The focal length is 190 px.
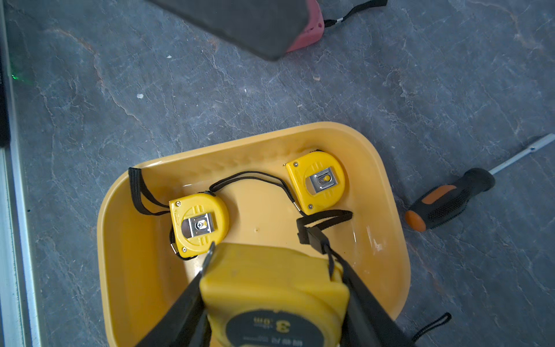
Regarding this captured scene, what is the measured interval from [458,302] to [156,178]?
0.340 metres

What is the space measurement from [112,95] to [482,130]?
454 mm

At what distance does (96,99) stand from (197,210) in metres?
0.190

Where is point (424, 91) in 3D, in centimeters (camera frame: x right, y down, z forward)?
(18.7, -8.7, 23.9)

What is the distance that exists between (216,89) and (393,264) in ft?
0.830

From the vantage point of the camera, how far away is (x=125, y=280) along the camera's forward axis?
0.168m

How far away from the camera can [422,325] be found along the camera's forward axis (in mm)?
210

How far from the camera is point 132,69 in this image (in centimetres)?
24.4

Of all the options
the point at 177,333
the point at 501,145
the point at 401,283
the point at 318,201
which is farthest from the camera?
the point at 501,145

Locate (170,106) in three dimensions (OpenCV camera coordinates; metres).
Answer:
(-0.126, -0.070, 0.238)

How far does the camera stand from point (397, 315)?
0.154 metres

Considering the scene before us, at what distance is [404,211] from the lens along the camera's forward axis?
0.222m

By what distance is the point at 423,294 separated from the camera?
0.699 feet

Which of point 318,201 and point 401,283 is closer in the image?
point 401,283

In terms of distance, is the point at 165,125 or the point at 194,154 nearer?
the point at 194,154

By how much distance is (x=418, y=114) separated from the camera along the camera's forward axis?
0.236 metres

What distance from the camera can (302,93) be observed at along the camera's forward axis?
0.785ft

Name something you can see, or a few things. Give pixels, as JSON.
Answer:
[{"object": "shallow yellow-orange plastic storage box", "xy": [240, 153]}]
